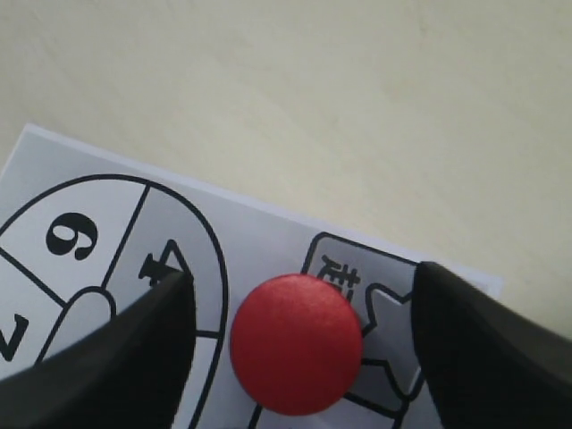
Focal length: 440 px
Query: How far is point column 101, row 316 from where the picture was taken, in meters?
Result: 0.178 m
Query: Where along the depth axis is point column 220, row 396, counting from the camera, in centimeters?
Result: 16.2 cm
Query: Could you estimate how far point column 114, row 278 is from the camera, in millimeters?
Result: 181 mm
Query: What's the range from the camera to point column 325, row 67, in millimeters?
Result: 192 mm
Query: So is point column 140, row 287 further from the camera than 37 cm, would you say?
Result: Nope
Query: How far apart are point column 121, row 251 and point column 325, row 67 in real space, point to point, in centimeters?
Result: 11.7 cm
